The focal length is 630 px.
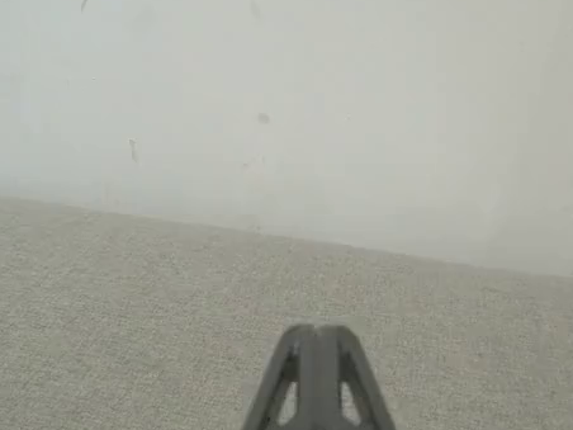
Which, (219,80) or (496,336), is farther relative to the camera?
(219,80)

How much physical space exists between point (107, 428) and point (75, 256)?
0.17 m

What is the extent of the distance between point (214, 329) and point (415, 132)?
27.4 centimetres

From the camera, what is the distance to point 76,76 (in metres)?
0.59

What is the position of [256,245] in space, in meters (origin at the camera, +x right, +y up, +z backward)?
(-0.021, -0.021, -0.447)

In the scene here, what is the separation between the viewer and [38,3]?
566mm

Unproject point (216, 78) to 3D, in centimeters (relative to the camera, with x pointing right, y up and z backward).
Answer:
(-5.8, 11.4, -55.5)

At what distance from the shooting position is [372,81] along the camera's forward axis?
52.3cm

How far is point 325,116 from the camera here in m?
0.55

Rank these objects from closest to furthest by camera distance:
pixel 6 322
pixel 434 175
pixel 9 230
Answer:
1. pixel 6 322
2. pixel 9 230
3. pixel 434 175

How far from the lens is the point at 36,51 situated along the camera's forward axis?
0.58m

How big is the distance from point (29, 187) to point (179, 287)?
1.109ft

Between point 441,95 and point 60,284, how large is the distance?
1.062 feet

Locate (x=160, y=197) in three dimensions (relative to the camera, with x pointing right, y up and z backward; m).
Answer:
(-0.121, 0.016, -0.621)

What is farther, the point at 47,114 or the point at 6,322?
the point at 47,114

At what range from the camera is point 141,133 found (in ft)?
1.96

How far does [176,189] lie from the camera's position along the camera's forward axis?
0.61 metres

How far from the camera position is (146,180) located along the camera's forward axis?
2.025ft

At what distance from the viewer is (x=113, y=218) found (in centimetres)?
48.8

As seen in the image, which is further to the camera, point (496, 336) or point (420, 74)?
point (420, 74)

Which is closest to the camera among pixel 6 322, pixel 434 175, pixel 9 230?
pixel 6 322

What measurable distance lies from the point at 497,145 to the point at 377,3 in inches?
5.79

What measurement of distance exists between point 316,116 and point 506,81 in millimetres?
155
